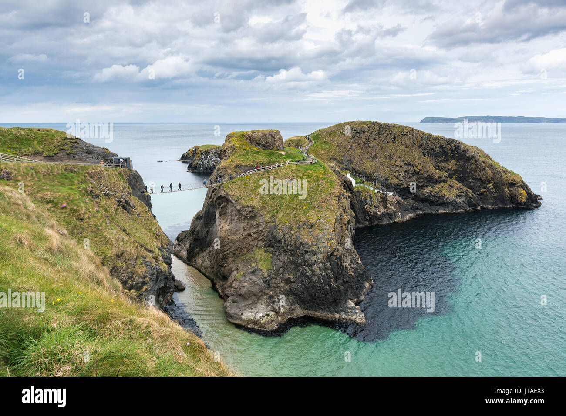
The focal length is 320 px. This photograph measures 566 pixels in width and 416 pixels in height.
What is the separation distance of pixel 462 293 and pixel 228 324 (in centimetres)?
3483

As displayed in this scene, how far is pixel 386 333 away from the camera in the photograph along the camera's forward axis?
38562mm

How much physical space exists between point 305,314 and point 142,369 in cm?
3365

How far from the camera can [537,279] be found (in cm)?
5159

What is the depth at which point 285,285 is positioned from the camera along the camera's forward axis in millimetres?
43125

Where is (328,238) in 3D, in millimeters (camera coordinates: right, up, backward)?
(6312, -4330, -44500)

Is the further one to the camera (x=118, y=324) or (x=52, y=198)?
(x=52, y=198)

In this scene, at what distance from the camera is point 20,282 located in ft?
44.8

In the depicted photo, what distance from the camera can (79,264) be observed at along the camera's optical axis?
2266 cm

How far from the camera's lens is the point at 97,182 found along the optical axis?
39406mm

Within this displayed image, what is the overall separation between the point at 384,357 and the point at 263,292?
16563mm

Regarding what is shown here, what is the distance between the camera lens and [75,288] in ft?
51.1

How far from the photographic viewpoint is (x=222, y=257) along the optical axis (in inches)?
1923

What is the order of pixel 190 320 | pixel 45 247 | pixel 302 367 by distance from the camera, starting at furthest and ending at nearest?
pixel 190 320, pixel 302 367, pixel 45 247

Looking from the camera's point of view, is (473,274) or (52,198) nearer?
(52,198)

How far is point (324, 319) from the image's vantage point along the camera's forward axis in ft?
134

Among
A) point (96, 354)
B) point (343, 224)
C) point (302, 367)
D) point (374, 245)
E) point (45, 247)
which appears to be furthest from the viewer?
point (374, 245)

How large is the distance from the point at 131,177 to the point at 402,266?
47669 millimetres

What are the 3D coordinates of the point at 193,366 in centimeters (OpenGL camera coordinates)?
(-354, -627, -1258)

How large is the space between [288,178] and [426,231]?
4309 cm

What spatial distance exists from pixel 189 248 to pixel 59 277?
4054 centimetres

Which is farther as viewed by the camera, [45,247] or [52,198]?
[52,198]

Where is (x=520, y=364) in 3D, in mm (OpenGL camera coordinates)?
(24927, -16466, -33281)
